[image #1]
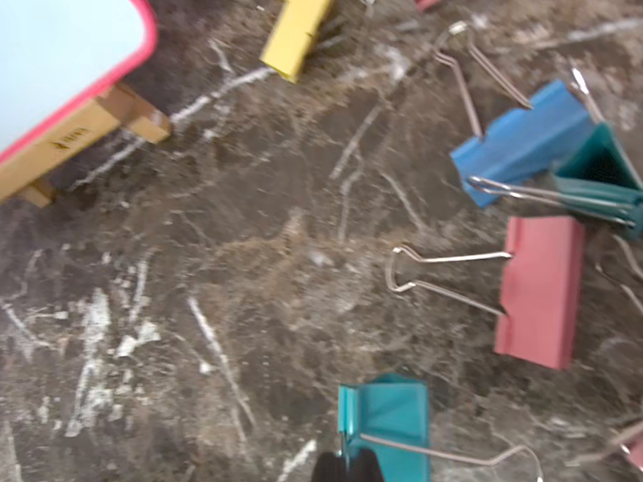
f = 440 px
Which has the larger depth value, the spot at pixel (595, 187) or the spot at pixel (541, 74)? The spot at pixel (541, 74).
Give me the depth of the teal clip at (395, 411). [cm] 12.5 cm.
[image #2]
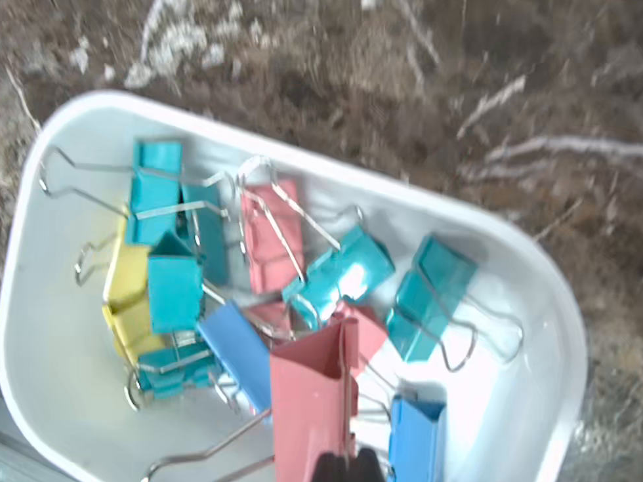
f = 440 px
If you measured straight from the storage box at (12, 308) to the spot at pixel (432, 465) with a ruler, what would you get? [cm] 21.2 cm.
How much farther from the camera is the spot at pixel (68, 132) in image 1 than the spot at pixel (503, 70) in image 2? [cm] 8.8 cm.
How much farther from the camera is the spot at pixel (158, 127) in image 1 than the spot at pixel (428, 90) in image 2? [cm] 10.3 cm.
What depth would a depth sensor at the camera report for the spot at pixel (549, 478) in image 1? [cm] 16.5 cm.
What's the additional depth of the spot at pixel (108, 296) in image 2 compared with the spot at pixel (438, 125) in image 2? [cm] 3.9 cm.
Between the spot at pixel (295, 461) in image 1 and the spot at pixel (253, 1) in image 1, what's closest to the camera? The spot at pixel (295, 461) in image 1.
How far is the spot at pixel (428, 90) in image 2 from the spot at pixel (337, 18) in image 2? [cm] 5.9 cm.
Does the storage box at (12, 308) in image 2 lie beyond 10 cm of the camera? Yes.
